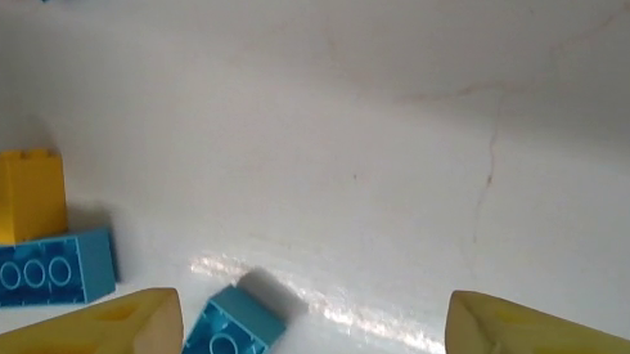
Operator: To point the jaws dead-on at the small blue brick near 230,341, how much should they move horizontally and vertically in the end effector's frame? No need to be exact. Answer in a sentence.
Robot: To line the gripper up with the small blue brick near 230,341 in its own frame, it should move 3 cm left and 10 cm down.
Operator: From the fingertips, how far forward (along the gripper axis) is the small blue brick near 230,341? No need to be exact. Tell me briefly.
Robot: Around 8 cm to go.
